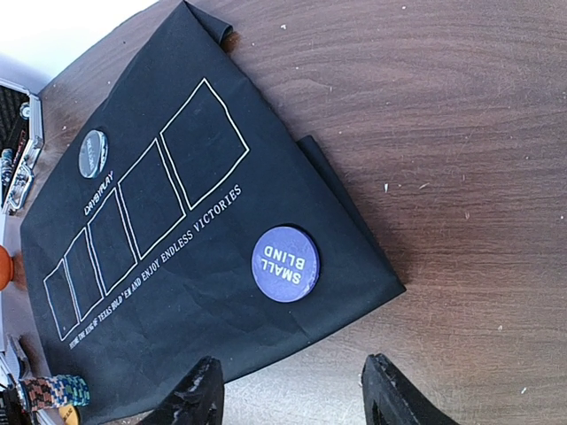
1. Tell me if the spot at pixel (x=499, y=208) is farther away than the spot at pixel (x=412, y=83). Yes or no?
No
2. Pick the nearer of the spot at pixel (x=244, y=84) and the spot at pixel (x=260, y=344).
The spot at pixel (x=260, y=344)
3. need distance the spot at pixel (x=499, y=208) to the spot at pixel (x=244, y=84)
Say it as you would aloud.
Two hundred three millimetres
4. Less than 160 millimetres between the lens and the spot at pixel (x=334, y=110)? Yes or no?
No
5. what is distance of the spot at pixel (x=226, y=371) to the camera
Say it as you would aloud.
One hundred ninety-three millimetres
6. Determine the distance from the spot at pixel (x=334, y=110) to the spot at pixel (x=260, y=344). Say it as you would aloud.
One hundred sixty-seven millimetres
7. Any idea how far the spot at pixel (x=412, y=83) is from the spot at pixel (x=226, y=371)? Say it as you would aloud.
Two hundred forty-one millimetres
